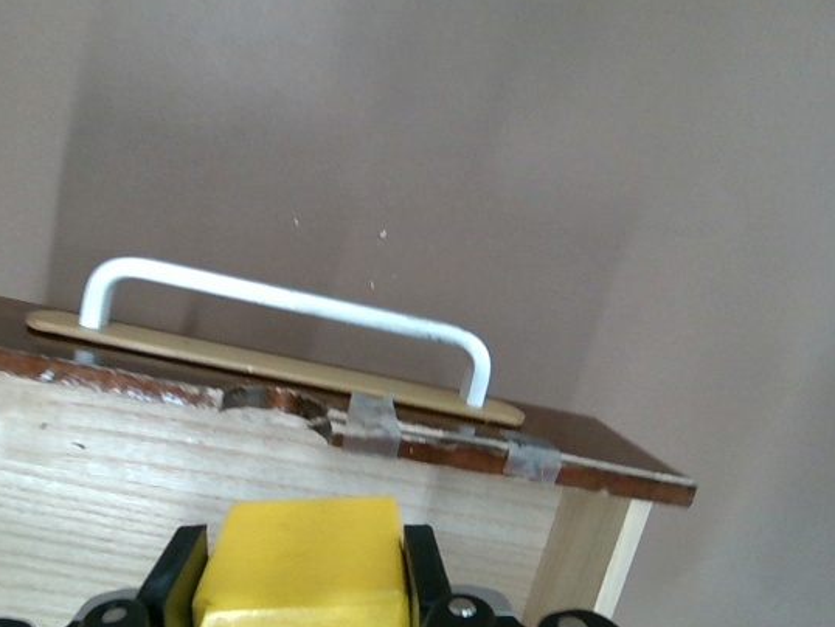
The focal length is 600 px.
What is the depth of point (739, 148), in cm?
38.0
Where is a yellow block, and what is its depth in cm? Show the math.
Position in the image: (300, 607)
Endpoints: (194, 601), (407, 601)
Size in the image = 407 - 194 = 213 px
True size ≈ 4.6 cm
Distance = focal length · true size / size in the image = 600 · 4.6 / 213 = 13.0 cm
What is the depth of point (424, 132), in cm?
36.3
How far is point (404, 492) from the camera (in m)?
0.29
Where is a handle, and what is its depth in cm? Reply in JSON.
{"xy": [124, 269], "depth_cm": 23.0}
